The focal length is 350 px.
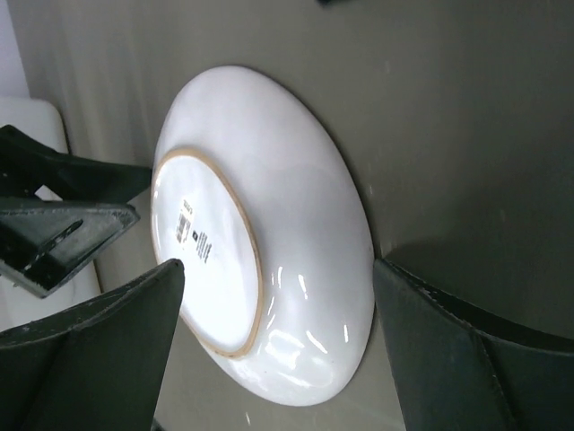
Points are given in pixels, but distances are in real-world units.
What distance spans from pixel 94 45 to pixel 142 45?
0.11 metres

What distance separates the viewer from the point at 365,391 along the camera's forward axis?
0.576 ft

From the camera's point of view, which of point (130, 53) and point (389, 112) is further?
point (130, 53)

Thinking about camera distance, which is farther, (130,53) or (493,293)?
(130,53)

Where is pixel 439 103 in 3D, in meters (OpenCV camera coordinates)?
(0.053, -0.040, 0.121)

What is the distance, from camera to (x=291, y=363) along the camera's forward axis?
171mm

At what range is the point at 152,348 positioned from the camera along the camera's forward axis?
113 mm

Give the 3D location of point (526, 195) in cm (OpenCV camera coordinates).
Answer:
(7.4, -0.7, 10.8)

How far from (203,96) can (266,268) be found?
0.10m

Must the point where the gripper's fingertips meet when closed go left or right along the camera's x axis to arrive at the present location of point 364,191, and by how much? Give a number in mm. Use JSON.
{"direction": "right", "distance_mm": 37}

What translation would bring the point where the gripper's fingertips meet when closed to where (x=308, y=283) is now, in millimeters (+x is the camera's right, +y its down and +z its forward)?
(13, 9, 8)

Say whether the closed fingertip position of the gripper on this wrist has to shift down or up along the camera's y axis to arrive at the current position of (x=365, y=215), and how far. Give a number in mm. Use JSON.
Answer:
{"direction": "up", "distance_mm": 21}

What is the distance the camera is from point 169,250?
23.7 centimetres

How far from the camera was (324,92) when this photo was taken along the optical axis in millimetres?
155

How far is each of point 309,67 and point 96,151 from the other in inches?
13.58

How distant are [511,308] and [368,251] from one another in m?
0.06

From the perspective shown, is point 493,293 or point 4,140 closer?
point 493,293

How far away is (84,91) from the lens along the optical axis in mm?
397

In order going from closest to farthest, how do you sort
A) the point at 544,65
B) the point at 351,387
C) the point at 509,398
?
the point at 509,398 < the point at 544,65 < the point at 351,387

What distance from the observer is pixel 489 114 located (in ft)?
0.36

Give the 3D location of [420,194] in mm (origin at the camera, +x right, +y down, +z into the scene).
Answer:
(51, -9, 133)

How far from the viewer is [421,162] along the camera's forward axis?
5.13 inches

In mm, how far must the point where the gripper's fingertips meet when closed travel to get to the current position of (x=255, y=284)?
28

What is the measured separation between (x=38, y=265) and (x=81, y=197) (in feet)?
0.24

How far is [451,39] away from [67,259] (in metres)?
0.26

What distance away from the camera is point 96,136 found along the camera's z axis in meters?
0.40

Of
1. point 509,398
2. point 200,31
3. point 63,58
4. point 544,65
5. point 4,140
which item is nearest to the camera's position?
point 509,398
